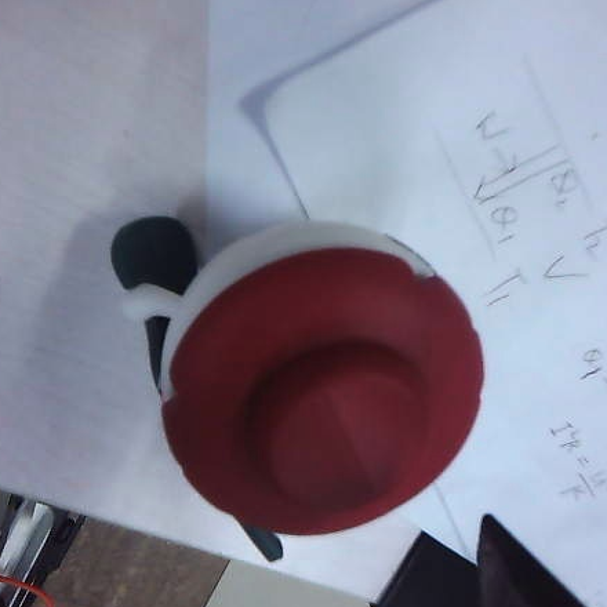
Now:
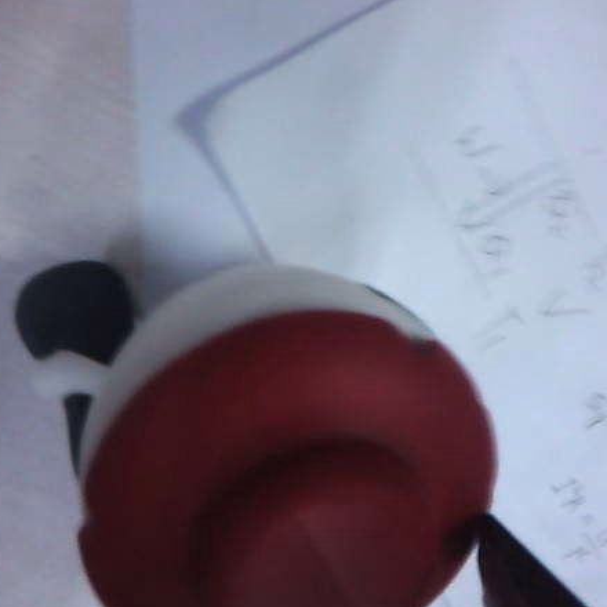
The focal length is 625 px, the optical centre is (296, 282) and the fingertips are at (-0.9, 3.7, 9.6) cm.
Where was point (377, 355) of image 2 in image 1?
[393, 280]
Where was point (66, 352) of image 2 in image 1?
[148, 284]
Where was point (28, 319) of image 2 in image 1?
[120, 257]
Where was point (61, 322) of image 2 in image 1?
[144, 262]
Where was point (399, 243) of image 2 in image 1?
[420, 209]
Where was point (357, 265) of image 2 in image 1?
[384, 226]
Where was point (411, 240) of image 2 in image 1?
[430, 207]
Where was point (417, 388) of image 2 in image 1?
[423, 309]
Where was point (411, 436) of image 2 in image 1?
[417, 344]
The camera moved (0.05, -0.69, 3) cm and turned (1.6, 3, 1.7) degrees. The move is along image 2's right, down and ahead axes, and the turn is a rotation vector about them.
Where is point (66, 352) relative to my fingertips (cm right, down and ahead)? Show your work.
In image 1: (148, 284)
Lens distortion: small
Corrected for the turn = (148, 284) rotated by (-1.6, -3, -1.7) degrees = (113, 307)
Parallax in x = 113 - 66 = 47 px
Pixels from centre = 113 - 296 = -183 px
Depth = (focal length * move right - pixels from centre * move ahead) / parallax = (625 * 0.05 - (-183) * 3) / 47 = (31.25 - (-549)) / 47 = 580.25 / 47 = 12.3 cm
Right of the camera = (x - centre x) * depth / focal length = (66 - 296) * 12.3 / 625 = -4.5 cm
Down from the camera = (y - centre y) * depth / focal length = (352 - 282) * 12.3 / 625 = 1.4 cm
From the fingertips = (right, down, depth) - fingertips = (-4.5, 1.4, 12.3) - (-0.9, 3.7, 9.6) = (-3.6, -2.3, 2.7) cm
Would the fingertips close on that exact spot? no
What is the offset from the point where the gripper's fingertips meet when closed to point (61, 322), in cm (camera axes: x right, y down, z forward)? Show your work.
In image 1: (144, 262)
Lens distortion: small
Corrected for the turn = (144, 262) rotated by (-1.6, -3, -1.7) degrees = (109, 284)
Parallax in x = 109 - 61 = 48 px
Pixels from centre = 109 - 296 = -187 px
Depth = (focal length * move right - pixels from centre * move ahead) / parallax = (625 * 0.05 - (-187) * 3) / 48 = (31.25 - (-561)) / 48 = 592.25 / 48 = 12.3 cm
Right of the camera = (x - centre x) * depth / focal length = (61 - 296) * 12.3 / 625 = -4.6 cm
Down from the camera = (y - centre y) * depth / focal length = (322 - 282) * 12.3 / 625 = 0.8 cm
From the fingertips = (right, down, depth) - fingertips = (-4.6, 0.8, 12.3) - (-0.9, 3.7, 9.6) = (-3.7, -2.9, 2.7) cm
Would the fingertips close on that exact spot? no
